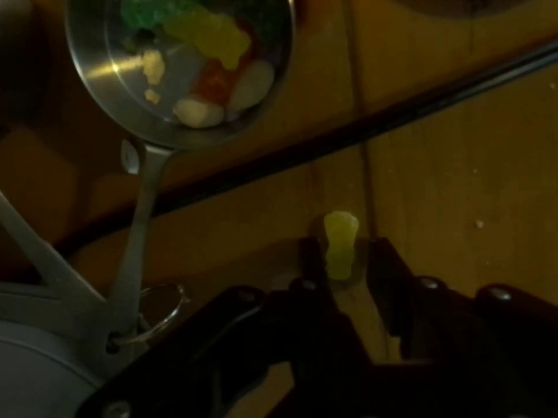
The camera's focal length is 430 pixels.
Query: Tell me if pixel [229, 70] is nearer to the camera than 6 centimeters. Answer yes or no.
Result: no
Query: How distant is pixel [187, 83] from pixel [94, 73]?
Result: 3.1 centimeters
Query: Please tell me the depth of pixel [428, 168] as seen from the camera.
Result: 16.0 centimeters
